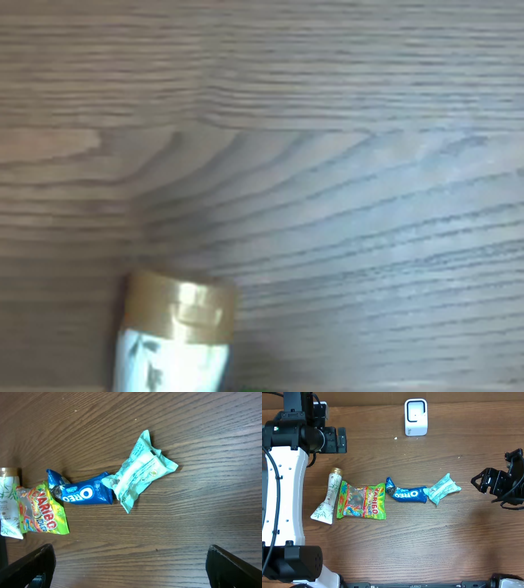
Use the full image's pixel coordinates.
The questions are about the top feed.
The camera is separated from the spot at pixel (55, 73) by 36 cm.
The camera depth at the spot at pixel (25, 78) is 36 cm.
The picture puts the spot at pixel (327, 1) at a depth of 36 cm.
Relative to the camera, the spot at pixel (375, 315) sits at a depth of 35 cm.
Measured in 3D, the distance from the spot at pixel (55, 73) to the spot at pixel (375, 315) is 19 cm.
From the look of it, the spot at pixel (314, 295) is 35 cm from the camera.
